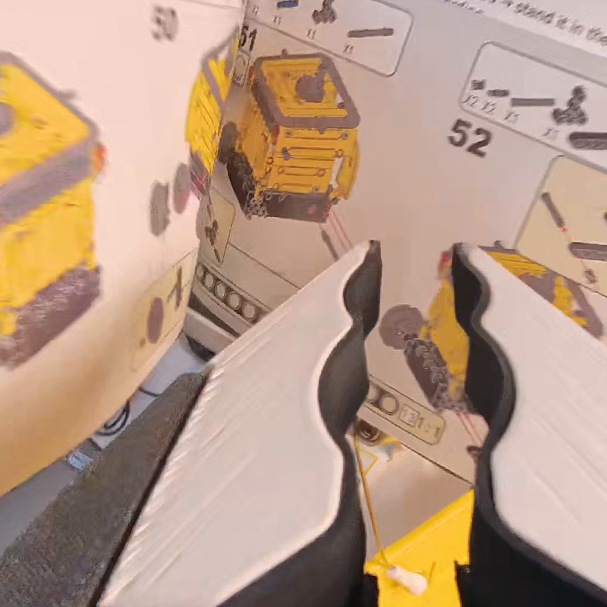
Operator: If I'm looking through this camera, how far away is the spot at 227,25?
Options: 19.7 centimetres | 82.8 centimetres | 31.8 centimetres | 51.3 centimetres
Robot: 19.7 centimetres
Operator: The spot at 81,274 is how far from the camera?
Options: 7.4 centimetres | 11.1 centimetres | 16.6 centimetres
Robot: 16.6 centimetres
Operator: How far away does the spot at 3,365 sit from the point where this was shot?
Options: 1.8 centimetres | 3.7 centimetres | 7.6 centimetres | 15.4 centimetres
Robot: 15.4 centimetres
